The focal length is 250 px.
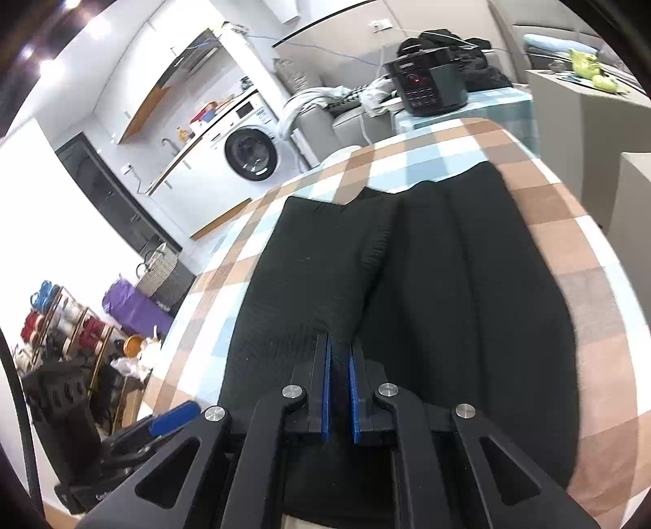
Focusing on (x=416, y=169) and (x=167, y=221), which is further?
(x=167, y=221)

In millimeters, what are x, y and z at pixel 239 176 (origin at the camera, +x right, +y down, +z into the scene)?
(-805, -869, 1814)

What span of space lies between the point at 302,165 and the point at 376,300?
1.862 metres

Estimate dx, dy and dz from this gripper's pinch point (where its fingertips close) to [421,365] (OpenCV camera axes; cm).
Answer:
(5.1, 1.6, 1.3)

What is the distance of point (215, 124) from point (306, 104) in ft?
2.723

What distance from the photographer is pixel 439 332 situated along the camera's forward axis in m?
0.152

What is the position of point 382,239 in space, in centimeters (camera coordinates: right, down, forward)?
(4.2, -3.9, 22.6)

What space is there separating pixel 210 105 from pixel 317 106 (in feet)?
4.482

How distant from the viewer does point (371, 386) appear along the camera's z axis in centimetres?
8.1

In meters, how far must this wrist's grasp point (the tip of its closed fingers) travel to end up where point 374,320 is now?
0.058

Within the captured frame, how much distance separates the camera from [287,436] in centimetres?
6.1

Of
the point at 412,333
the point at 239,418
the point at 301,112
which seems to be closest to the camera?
the point at 239,418

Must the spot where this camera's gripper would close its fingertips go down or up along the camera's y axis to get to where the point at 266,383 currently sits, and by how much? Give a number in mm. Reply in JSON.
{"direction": "down", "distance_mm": 47}

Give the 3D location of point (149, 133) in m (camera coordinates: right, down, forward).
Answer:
(-2.289, -1.807, 1.974)

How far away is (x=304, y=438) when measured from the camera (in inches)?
2.44

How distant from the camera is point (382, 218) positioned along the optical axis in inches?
9.60

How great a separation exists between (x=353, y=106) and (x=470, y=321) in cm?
167.6

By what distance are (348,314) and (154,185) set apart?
2965mm

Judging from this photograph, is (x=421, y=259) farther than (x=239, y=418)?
Yes

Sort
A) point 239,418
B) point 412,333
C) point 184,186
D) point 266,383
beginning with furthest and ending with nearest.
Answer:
point 184,186 > point 266,383 > point 412,333 > point 239,418

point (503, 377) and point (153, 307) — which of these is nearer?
point (503, 377)

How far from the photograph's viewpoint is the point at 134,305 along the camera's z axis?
1.160 meters

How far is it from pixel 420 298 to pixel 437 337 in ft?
0.118

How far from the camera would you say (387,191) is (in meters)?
0.329

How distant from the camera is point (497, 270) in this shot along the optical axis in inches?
6.24

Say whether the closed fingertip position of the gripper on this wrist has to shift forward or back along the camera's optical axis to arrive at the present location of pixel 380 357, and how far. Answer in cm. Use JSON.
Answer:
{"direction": "forward", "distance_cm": 2.8}

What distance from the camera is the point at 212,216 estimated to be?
234.3cm
